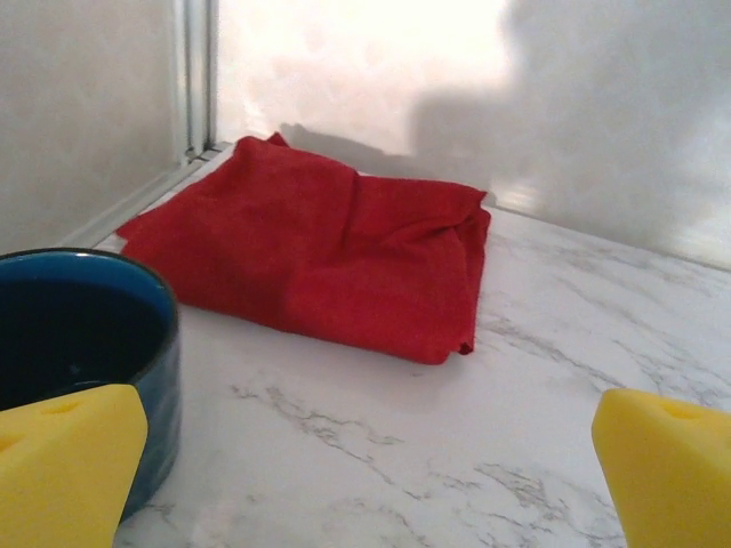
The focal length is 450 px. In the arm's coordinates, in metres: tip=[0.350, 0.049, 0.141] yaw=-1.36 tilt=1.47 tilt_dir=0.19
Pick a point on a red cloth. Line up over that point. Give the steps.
Red cloth: at (292, 242)
Where the gripper would land: below the image
Offset right in the image ≈ -0.036 m
Offset up in the image ≈ 0.195 m
Image right, in the arm's axes = (cos(yaw), sin(yaw)) = (cos(-1.36), sin(-1.36)) = (0.209, -0.978)
Image up, in the arm's axes = (-sin(yaw), cos(yaw)) = (0.978, 0.209)
Move = offset right × image right + offset up × image up = -0.036 × (0.209, -0.978) + 0.195 × (0.978, 0.209) = (0.183, 0.076) m
Target = tip + move = (0.350, 0.049) + (0.183, 0.076) = (0.533, 0.125) m
Length of the move = √(0.183² + 0.076²) = 0.198 m
Lined up already (within 0.02 m)? 0.198 ≥ 0.02, so no
